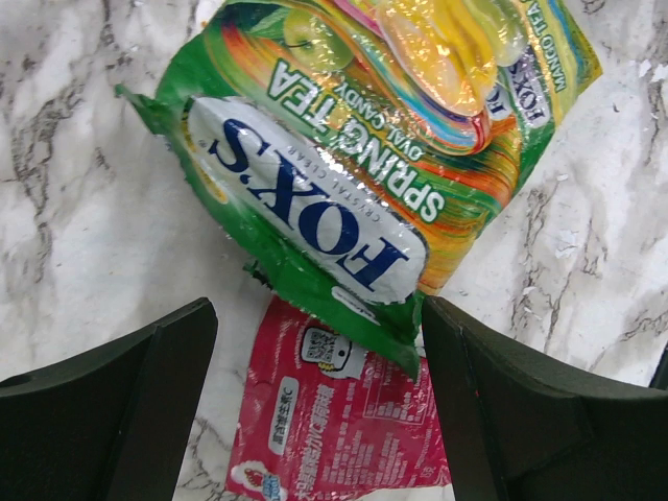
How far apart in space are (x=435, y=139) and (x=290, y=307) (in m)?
0.08

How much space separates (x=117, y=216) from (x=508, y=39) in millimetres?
153

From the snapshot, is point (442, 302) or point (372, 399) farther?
point (372, 399)

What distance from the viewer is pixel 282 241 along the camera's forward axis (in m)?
0.14

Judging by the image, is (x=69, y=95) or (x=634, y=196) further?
(x=634, y=196)

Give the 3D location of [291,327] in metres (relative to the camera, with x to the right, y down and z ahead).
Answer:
(-0.018, 0.028, 0.161)

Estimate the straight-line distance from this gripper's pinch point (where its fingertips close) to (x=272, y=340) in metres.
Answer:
0.03

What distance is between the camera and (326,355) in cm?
16.2

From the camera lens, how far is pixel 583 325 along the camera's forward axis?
0.20 meters

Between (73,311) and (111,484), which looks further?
(73,311)

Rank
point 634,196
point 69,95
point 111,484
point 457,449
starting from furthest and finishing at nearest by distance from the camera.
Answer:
point 634,196, point 69,95, point 457,449, point 111,484

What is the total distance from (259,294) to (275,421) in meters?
0.05

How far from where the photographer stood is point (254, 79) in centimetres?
12.5

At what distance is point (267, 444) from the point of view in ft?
0.54

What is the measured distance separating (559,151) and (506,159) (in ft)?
0.18

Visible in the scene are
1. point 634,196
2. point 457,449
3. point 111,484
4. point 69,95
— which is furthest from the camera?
point 634,196

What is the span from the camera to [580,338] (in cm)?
20.6

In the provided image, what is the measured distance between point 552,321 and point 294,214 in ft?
0.47

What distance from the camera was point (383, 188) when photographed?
135mm

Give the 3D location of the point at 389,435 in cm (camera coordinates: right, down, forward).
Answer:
(2.1, 7.1, 16.2)

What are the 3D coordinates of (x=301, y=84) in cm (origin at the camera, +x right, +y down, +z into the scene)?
(-1.1, -5.3, 12.6)

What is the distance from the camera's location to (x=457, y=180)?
0.474 feet

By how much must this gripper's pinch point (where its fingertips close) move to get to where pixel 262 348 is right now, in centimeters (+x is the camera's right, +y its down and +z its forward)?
(-2.3, 1.8, 1.3)

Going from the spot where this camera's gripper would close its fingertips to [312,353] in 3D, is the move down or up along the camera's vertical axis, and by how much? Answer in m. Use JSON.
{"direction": "down", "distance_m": 0.020}

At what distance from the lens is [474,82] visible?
5.59 inches

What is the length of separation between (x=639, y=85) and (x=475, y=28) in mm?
112

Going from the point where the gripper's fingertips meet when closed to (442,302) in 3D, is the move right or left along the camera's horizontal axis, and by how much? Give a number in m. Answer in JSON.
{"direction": "right", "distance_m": 0.042}
